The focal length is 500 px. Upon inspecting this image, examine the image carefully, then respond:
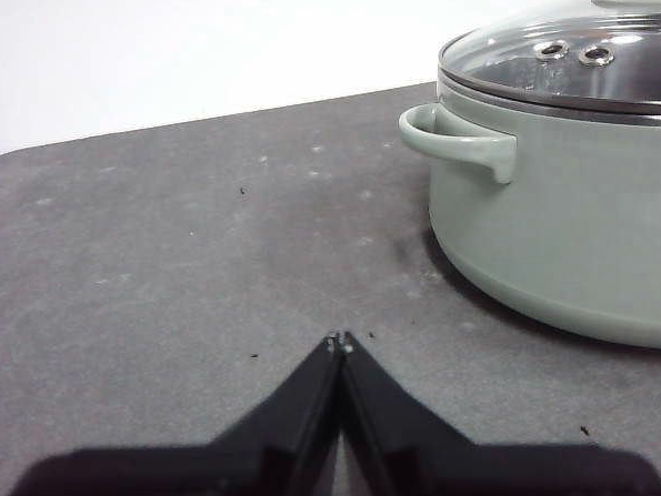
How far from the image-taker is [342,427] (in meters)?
0.12

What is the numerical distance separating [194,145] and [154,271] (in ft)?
0.96

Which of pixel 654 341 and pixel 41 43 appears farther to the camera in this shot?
pixel 41 43

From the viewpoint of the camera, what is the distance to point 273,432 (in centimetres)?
8.2

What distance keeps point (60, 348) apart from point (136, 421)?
94mm

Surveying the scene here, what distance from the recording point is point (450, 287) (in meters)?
0.34

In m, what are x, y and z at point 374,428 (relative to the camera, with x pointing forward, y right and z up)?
(0.083, 0.007, -0.030)

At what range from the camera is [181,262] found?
407 millimetres

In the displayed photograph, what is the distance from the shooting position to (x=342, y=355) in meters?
0.11

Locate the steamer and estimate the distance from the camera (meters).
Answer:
(566,224), 0.239 meters

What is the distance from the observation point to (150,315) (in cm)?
35.0

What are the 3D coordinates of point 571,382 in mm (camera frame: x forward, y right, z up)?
(263, 126, -70)

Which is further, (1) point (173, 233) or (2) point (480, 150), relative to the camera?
(1) point (173, 233)

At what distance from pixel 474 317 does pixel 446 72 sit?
0.15m

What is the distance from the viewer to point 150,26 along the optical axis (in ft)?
2.22

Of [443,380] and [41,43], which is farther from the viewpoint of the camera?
[41,43]

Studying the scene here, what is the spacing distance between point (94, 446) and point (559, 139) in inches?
10.70

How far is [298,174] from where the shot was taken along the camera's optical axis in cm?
53.5
